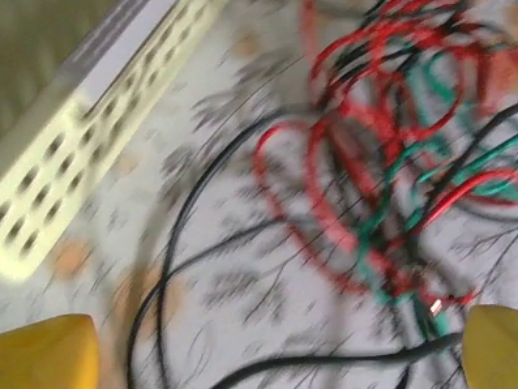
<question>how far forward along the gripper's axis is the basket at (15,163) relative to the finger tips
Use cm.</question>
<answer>6.0</answer>
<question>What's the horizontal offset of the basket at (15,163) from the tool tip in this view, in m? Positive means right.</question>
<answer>-0.076</answer>
